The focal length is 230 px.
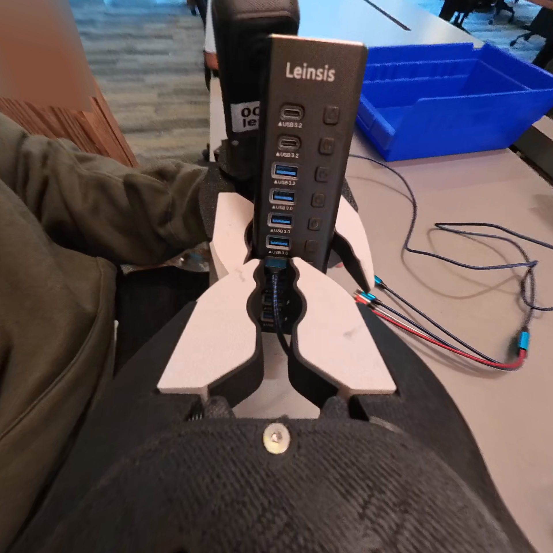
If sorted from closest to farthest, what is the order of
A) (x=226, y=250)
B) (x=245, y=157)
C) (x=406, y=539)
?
(x=406, y=539)
(x=226, y=250)
(x=245, y=157)

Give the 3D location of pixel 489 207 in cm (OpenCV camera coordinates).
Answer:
(33.8, -10.9, 36.7)

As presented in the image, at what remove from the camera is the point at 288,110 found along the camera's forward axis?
0.11 m

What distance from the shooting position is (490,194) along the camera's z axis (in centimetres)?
38.4

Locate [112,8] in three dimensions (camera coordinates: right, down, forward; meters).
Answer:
(-2.375, -3.877, 3.353)

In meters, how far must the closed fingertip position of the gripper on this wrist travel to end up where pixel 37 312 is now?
0.19

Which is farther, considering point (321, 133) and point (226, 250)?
point (226, 250)

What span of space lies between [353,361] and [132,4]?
577.9 cm

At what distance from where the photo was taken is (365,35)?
65.5 centimetres

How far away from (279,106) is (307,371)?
11.9 cm

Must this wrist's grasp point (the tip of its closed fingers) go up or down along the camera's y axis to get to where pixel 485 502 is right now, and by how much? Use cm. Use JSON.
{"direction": "down", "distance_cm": 5.1}

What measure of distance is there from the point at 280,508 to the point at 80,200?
1.081 feet

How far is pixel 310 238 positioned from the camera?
0.459ft

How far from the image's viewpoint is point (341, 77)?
0.11 metres

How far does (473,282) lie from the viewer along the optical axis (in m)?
0.29

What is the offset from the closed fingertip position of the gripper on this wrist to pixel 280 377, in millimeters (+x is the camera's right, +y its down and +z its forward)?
(4, 108, 85)

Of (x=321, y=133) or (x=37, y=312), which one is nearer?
(x=321, y=133)

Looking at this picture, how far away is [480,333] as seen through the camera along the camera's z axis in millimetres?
260

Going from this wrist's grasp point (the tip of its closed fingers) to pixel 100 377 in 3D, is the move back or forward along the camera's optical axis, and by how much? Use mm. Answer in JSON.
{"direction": "forward", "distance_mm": 77}

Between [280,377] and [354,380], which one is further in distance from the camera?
[280,377]

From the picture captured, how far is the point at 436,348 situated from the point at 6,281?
0.39m

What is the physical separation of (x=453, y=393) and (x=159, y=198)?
1.190ft

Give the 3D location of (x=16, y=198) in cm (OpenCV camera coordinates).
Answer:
(-23.0, -6.9, 20.5)

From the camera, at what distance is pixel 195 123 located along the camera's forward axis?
1854 mm

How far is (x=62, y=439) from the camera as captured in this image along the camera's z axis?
177mm

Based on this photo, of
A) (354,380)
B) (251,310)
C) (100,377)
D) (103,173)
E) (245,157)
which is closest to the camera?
(354,380)

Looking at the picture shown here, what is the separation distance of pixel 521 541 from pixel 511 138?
0.63 m
